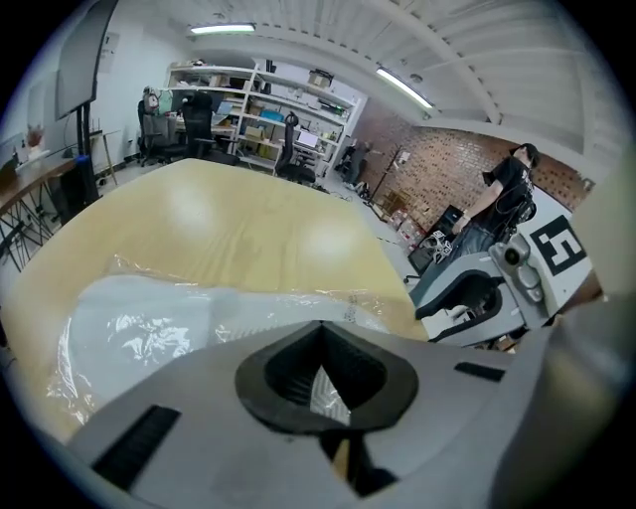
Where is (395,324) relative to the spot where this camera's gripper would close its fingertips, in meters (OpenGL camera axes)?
(0.095, -0.048, -0.067)

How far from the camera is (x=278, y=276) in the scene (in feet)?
0.573

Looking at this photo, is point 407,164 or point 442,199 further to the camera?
point 407,164

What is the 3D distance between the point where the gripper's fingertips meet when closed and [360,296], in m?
0.099

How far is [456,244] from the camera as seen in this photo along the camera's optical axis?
2.901 ft

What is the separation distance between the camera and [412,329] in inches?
7.04

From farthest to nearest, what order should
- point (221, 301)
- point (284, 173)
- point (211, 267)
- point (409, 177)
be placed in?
point (409, 177), point (284, 173), point (211, 267), point (221, 301)

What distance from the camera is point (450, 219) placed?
1.632 m

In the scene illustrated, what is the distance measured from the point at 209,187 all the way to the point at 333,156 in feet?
10.340

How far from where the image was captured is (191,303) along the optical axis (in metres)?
0.109

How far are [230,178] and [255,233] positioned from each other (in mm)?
242

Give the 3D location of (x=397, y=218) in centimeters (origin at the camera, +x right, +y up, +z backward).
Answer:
(167.9, 66.9, -297.9)

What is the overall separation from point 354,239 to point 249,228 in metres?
0.208

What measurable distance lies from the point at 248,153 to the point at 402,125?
4202mm

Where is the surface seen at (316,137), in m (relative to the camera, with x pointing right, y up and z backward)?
(-0.041, 1.993, -2.315)

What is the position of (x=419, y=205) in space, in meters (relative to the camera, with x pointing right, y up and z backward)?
(1.690, 0.737, -2.183)

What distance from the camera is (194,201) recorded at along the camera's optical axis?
21.7cm

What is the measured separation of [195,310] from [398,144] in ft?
16.259

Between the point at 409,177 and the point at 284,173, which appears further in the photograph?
the point at 409,177

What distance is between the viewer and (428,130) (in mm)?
2430

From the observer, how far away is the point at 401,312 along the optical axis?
0.650ft

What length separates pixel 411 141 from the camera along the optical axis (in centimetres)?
293.0

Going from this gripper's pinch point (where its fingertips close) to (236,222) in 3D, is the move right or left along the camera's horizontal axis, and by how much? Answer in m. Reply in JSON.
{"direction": "left", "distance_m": 0.140}

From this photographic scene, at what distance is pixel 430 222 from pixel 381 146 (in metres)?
3.639

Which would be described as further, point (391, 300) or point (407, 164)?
point (407, 164)

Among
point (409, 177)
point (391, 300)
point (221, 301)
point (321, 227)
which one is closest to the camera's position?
point (221, 301)

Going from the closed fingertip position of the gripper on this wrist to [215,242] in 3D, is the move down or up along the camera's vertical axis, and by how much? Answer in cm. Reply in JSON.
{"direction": "up", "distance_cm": 6.3}
